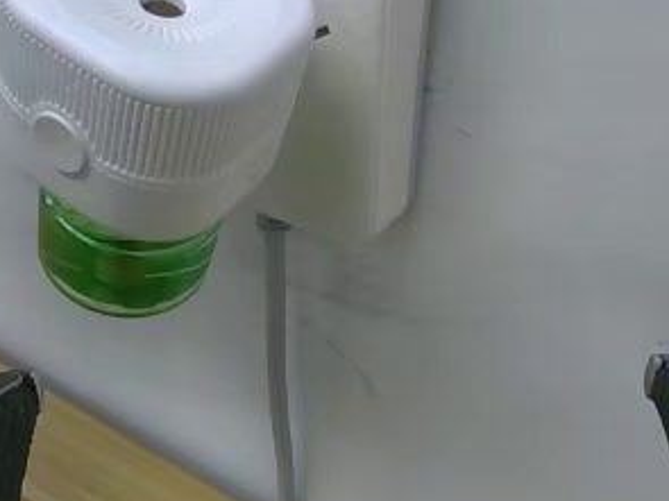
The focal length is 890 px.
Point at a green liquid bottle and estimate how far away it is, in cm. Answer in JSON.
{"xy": [128, 248], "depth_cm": 17.1}
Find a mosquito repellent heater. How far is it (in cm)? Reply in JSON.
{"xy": [150, 48], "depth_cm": 14.0}
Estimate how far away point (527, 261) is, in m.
0.24
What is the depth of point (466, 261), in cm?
25.1
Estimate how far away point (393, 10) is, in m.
0.19
